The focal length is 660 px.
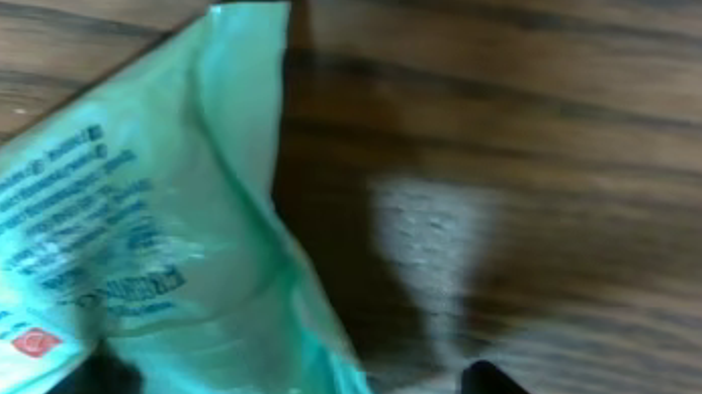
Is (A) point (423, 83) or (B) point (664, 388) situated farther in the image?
(B) point (664, 388)

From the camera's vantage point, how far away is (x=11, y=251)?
0.296 feet

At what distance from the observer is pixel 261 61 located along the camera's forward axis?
0.082 metres

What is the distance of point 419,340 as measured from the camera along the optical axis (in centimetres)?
10.6

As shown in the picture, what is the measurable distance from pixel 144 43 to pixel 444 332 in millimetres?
62

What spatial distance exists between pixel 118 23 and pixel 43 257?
0.114 feet

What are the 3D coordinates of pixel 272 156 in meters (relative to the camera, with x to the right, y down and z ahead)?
(-0.011, -0.005, 0.086)

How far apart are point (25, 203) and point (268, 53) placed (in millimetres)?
40

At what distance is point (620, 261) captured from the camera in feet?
0.315

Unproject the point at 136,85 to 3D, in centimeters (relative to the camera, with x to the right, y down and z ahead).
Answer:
(-2.8, -1.4, 8.2)

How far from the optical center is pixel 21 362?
9.8 cm

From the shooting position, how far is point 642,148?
3.43 inches

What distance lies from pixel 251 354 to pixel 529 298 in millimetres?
41

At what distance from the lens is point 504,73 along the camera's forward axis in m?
0.083

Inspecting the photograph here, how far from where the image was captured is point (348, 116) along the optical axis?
3.43 inches

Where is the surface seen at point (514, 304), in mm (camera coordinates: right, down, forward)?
(24, 16, 101)

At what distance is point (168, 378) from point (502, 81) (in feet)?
0.203

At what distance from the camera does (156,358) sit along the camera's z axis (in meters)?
0.093

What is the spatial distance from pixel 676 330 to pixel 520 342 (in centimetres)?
2.2

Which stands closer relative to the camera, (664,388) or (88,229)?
(88,229)
